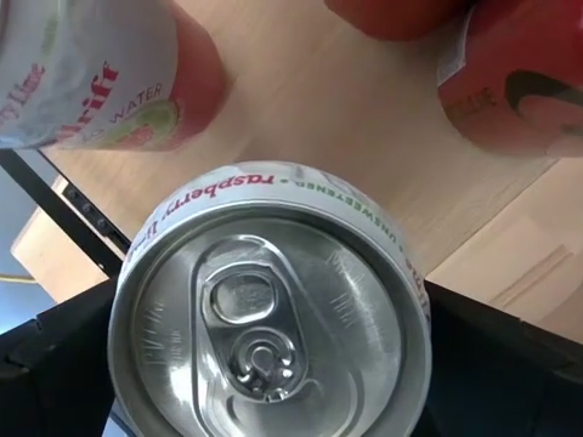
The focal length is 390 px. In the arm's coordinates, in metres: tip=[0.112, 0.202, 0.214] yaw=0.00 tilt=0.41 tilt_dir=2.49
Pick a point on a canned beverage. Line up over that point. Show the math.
Canned beverage: pixel (270, 339)
Spot straight below the gripper: (269, 290)
Gap right in the image ≈ 0.008 m
Gap up in the image ≈ -0.001 m
Image right, in the arm's axes = (cos(yaw), sin(yaw)) = (cos(0.00), sin(0.00)) = (1.000, 0.000)
Image up, in the arm's axes = (-sin(yaw), cos(yaw)) = (0.000, 1.000)
Move = gap right · image right + gap up · image up = 0.008 · (1.000, 0.000) + (-0.001) · (0.000, 1.000) = (0.008, -0.001) m
New position = tip + move = (0.112, 0.202) + (0.008, -0.001) = (0.120, 0.201) m
Length of the move = √(0.008² + (-0.001)²) = 0.008 m
Lined up before moving (within 0.02 m)? 0.008 < 0.02, so yes
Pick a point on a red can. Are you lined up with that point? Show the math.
Red can: pixel (528, 68)
Spot straight below the gripper: (269, 290)
Gap right in the image ≈ 0.058 m
Gap up in the image ≈ 0.054 m
Image right, in the arm's axes = (cos(yaw), sin(yaw)) = (cos(0.00), sin(0.00)) = (1.000, 0.000)
Image up, in the arm's axes = (-sin(yaw), cos(yaw)) = (0.000, 1.000)
Move = gap right · image right + gap up · image up = 0.058 · (1.000, 0.000) + 0.054 · (0.000, 1.000) = (0.058, 0.054) m
New position = tip + move = (0.112, 0.202) + (0.058, 0.054) = (0.170, 0.256) m
Length of the move = √(0.058² + 0.054²) = 0.079 m
Lined up (within 0.02 m)? 0.079 ≥ 0.02, so no
